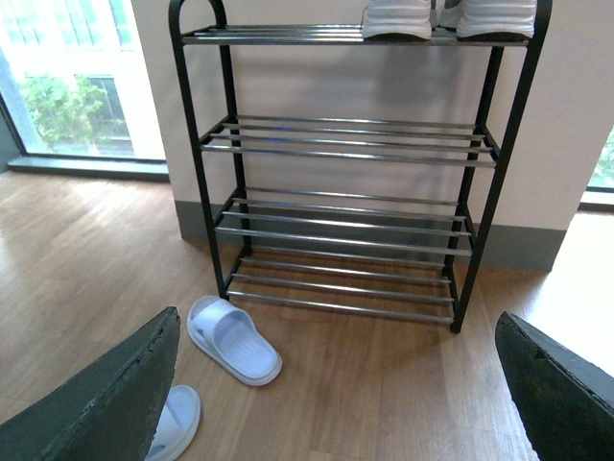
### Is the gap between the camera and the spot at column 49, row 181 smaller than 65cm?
No

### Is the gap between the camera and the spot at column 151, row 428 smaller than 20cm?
Yes

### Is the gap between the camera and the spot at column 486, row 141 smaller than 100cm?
Yes

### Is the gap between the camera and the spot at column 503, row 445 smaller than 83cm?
Yes

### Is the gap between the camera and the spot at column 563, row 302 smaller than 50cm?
No

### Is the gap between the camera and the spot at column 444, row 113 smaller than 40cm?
No

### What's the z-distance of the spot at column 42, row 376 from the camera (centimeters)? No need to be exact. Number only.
71

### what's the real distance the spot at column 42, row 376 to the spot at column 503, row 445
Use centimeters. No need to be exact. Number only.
82

